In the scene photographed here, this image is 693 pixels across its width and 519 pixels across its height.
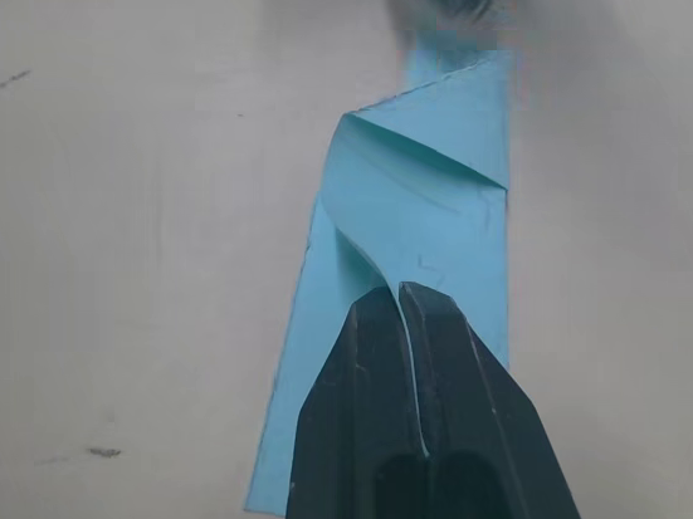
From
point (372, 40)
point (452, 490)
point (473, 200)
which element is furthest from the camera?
point (372, 40)

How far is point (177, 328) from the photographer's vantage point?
12.7 centimetres

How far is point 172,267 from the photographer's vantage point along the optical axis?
0.137 m

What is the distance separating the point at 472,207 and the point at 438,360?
0.227 feet

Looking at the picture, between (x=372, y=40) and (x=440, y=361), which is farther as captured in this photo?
(x=372, y=40)

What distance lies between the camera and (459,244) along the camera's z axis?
0.398ft

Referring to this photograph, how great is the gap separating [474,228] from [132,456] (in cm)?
9.7

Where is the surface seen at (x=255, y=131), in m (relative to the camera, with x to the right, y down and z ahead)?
(-0.030, -0.043, 0.163)

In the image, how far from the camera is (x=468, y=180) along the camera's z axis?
0.437 feet

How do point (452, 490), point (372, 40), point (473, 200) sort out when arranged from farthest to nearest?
point (372, 40) > point (473, 200) > point (452, 490)

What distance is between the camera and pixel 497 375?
2.74 inches

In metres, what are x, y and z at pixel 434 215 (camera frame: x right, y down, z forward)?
(0.022, -0.011, 0.124)

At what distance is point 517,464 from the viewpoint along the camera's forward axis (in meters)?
0.058

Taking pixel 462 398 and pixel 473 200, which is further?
pixel 473 200

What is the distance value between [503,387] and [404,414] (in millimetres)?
15

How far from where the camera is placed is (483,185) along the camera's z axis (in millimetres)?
133

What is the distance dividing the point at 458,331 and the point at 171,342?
0.080 metres

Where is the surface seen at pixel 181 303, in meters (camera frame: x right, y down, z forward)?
(-0.043, 0.012, 0.131)

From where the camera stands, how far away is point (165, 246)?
0.141 metres

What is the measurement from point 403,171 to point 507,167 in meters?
0.031

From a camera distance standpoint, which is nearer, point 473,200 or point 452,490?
point 452,490

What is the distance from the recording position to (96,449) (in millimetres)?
113

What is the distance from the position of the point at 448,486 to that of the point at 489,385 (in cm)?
1.5
